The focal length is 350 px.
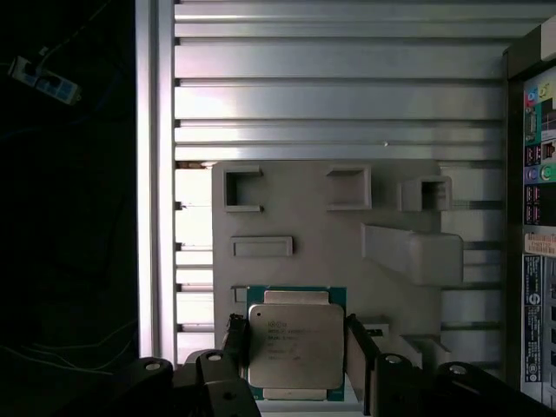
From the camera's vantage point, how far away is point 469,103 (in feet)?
1.080

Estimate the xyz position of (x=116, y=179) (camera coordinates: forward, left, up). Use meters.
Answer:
(1.153, 0.536, 0.120)

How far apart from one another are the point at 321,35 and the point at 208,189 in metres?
0.184

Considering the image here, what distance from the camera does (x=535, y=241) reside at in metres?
0.300

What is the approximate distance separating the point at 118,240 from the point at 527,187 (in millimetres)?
1141

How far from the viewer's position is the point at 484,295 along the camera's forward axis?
1.095 ft

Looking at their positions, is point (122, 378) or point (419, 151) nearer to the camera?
point (122, 378)

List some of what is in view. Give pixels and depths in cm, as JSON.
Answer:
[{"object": "grey fixture plate", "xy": [304, 228], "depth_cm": 32.5}, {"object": "cpu", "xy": [295, 347], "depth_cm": 15.1}]

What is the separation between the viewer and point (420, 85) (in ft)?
1.079

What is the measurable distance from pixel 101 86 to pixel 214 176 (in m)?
1.060

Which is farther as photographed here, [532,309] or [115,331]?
[115,331]

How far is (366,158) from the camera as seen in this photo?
33.0 centimetres

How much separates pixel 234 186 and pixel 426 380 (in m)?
0.243

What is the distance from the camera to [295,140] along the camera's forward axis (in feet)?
1.085

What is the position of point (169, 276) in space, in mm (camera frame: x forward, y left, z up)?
(333, 103, -60)

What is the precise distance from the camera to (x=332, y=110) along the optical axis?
1.082ft

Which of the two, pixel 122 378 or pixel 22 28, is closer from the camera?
pixel 122 378

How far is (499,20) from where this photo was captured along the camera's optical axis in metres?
0.327
